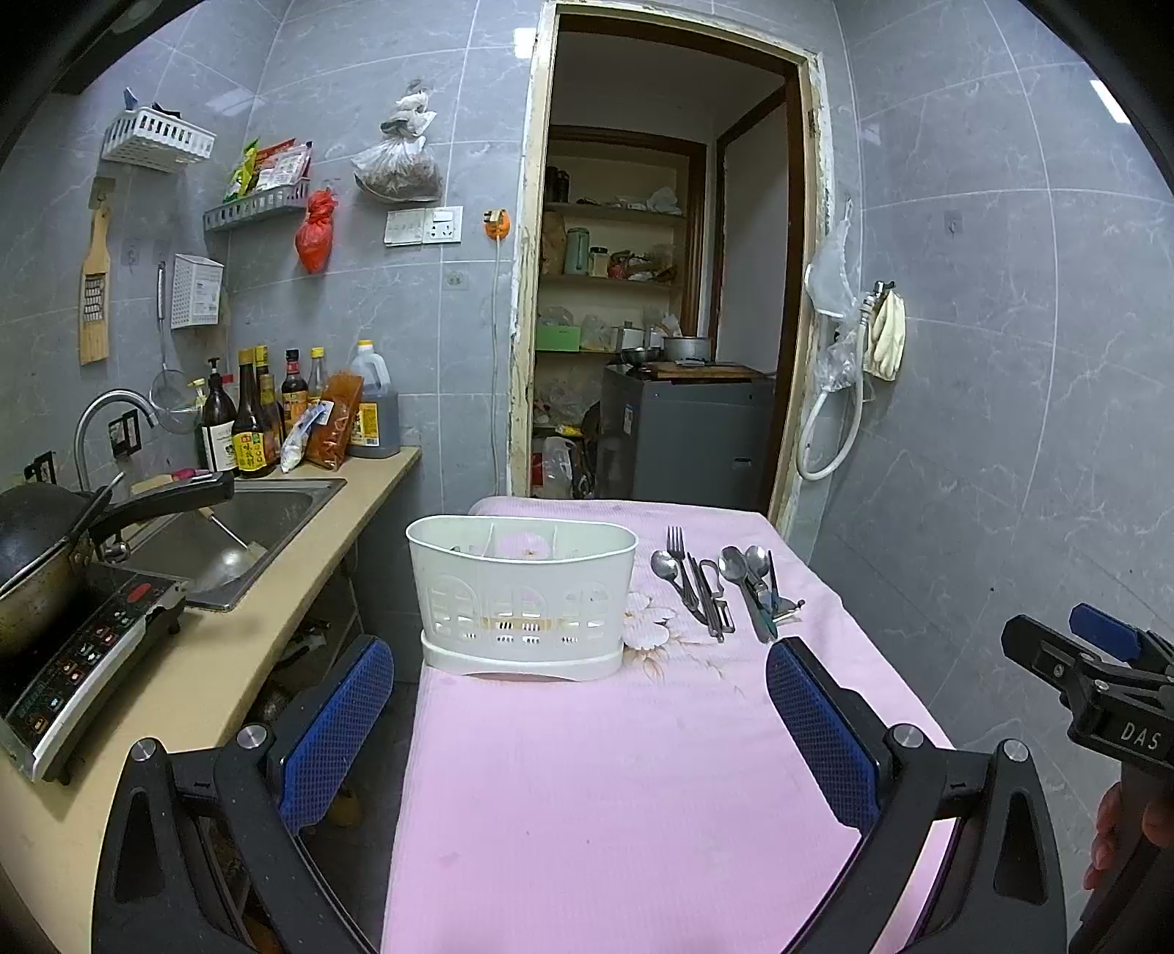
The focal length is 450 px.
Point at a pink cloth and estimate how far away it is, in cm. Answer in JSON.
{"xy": [642, 809], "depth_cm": 26.1}
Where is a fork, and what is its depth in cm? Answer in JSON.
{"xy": [674, 544], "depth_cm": 62.0}
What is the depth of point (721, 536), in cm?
65.5
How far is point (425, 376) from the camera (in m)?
0.913
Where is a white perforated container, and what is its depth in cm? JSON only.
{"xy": [515, 594], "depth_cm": 33.6}
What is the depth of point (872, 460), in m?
0.916
